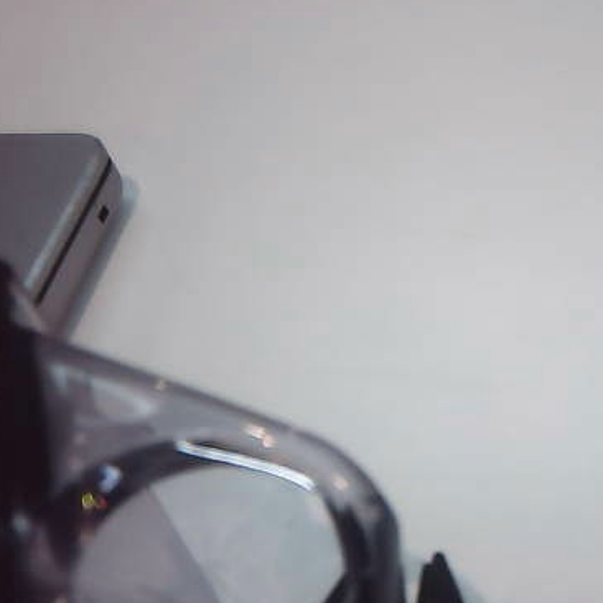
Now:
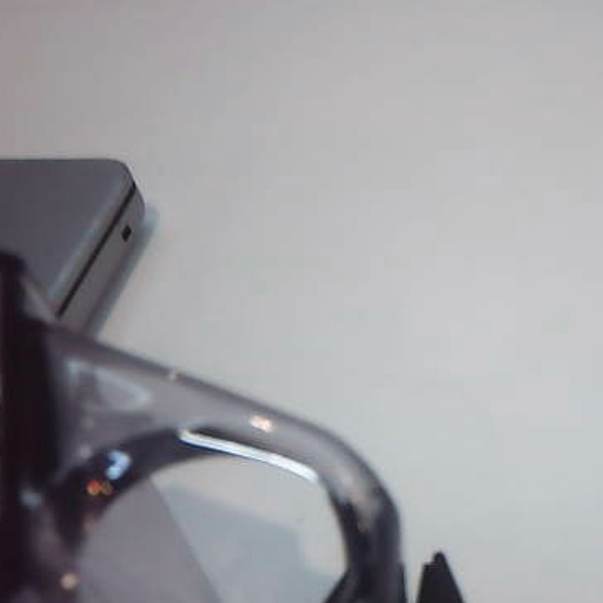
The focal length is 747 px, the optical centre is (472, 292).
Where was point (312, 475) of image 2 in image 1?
[309, 483]
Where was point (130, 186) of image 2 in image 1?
[106, 163]
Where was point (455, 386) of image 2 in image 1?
[450, 381]
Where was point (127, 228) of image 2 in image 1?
[104, 209]
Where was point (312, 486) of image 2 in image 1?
[309, 494]
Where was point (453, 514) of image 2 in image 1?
[450, 519]
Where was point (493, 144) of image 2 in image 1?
[488, 113]
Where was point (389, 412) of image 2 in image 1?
[383, 409]
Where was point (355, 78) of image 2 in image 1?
[341, 38]
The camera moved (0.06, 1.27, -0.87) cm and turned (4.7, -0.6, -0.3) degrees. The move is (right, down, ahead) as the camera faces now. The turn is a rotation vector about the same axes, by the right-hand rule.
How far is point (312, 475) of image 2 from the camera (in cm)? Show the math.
In image 1: (309, 483)
Lens distortion: small
Corrected for the turn = (309, 483) rotated by (-4.7, 0.6, 0.3) degrees = (312, 548)
Parallax in y = 548 - 475 = 73 px
Pixels from centre = 548 - 292 = 256 px
Depth = (focal length * move down - pixels from centre * move ahead) / parallax = (747 * 1.27 - 256 * (-0.87)) / 73 = (948.69 - (-222.72)) / 73 = 1171.41 / 73 = 16.0 cm
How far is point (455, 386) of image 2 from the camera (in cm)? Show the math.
In image 1: (450, 381)
Lens distortion: small
Corrected for the turn = (450, 381) rotated by (-4.7, 0.6, 0.3) degrees = (457, 444)
Parallax in y = 444 - 386 = 58 px
Pixels from centre = 444 - 292 = 152 px
Depth = (focal length * move down - pixels from centre * move ahead) / parallax = (747 * 1.27 - 152 * (-0.87)) / 58 = (948.69 - (-132.24)) / 58 = 1080.93 / 58 = 18.6 cm
